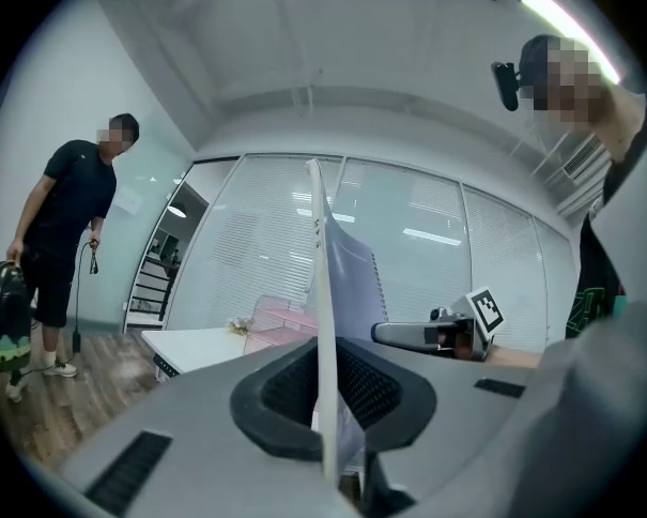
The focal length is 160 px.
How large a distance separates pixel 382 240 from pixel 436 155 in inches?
43.82

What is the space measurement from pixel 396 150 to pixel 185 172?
7.647 feet

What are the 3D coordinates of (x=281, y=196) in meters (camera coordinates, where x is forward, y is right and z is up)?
(1.194, -0.328, 0.491)

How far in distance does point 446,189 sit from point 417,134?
2.541 ft

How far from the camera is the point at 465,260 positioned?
35.28 inches

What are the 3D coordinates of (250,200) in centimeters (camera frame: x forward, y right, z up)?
(121.0, -59.7, 47.5)

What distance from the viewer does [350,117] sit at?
4.666 ft

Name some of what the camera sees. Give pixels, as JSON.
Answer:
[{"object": "thin sheet", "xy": [323, 330]}]

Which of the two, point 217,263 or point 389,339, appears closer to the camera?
point 389,339

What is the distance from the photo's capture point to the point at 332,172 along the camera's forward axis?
3.985 feet

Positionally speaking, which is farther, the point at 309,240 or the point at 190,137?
the point at 190,137

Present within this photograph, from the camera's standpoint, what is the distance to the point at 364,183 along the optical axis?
1149 millimetres

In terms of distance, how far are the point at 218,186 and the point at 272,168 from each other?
44.93 inches

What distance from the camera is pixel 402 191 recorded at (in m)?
1.10

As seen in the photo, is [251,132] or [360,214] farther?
[251,132]

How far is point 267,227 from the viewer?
1.12 metres

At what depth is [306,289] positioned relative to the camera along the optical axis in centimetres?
96.3

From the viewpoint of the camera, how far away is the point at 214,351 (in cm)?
52.0
